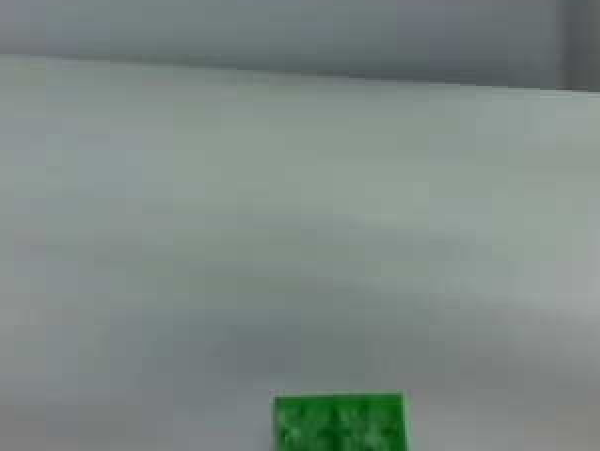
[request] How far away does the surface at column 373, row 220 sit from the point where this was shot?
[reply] 48.5 centimetres
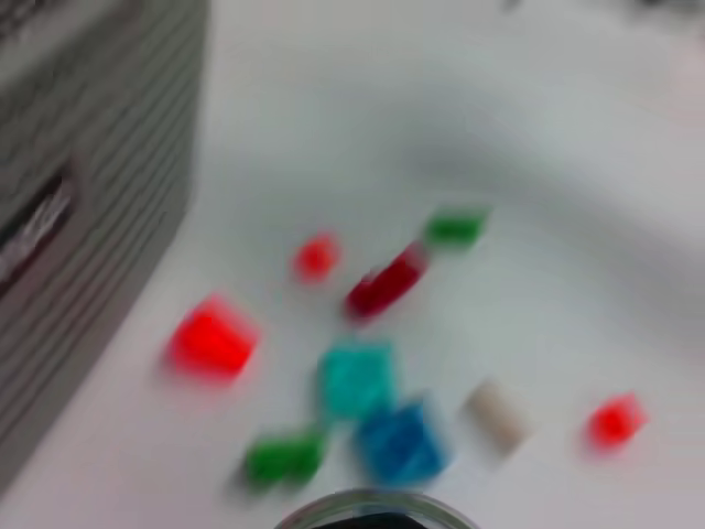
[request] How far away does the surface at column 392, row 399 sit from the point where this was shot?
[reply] 34.2 centimetres
